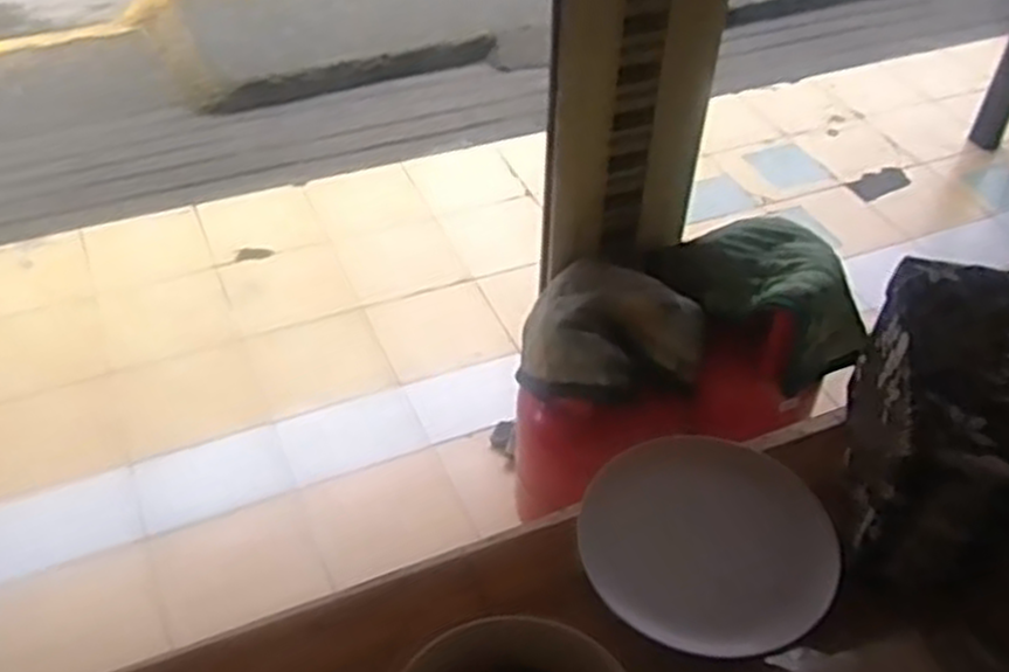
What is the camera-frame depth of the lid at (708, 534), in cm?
75.5
